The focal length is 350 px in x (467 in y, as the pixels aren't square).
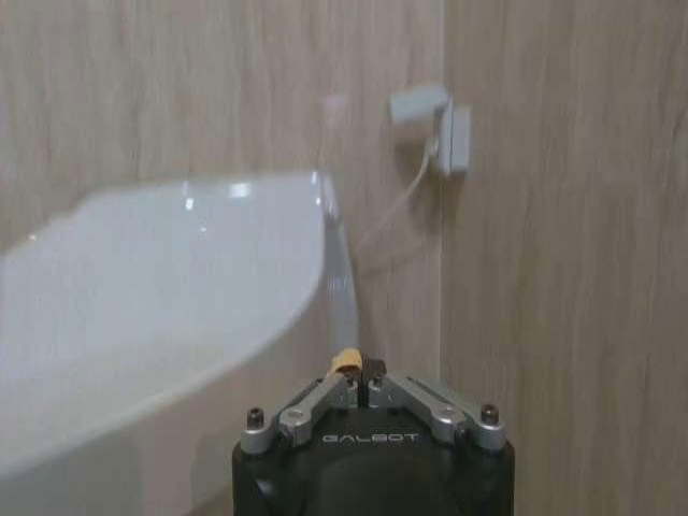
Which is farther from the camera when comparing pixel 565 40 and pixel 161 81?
pixel 161 81

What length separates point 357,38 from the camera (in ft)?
2.399

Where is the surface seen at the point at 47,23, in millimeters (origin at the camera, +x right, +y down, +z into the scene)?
(-605, -360, 700)

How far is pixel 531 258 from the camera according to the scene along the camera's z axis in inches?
20.40

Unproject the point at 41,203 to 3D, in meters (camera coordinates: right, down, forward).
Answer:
(-0.644, -0.091, 0.726)

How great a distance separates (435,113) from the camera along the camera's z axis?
71.3cm

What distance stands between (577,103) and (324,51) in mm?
496

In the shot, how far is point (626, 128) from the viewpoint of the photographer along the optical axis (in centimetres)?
34.5

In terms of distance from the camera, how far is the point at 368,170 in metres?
0.813

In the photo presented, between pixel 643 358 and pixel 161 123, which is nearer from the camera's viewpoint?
pixel 643 358

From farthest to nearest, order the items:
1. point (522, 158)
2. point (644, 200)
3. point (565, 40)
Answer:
point (522, 158) → point (565, 40) → point (644, 200)

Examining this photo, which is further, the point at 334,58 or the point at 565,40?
the point at 334,58

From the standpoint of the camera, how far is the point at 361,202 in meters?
0.830

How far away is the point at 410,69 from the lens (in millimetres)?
738

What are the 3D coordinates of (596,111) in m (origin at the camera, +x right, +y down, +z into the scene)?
(0.273, -0.124, 0.381)

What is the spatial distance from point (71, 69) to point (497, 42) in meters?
0.830

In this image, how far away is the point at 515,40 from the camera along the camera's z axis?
1.744 ft

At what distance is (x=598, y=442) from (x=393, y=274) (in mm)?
515

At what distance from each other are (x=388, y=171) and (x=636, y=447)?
58.8 cm

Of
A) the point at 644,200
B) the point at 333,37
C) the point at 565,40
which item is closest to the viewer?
the point at 644,200

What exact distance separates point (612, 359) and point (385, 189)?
0.538 metres

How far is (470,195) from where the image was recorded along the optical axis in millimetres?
713

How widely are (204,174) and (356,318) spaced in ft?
1.366
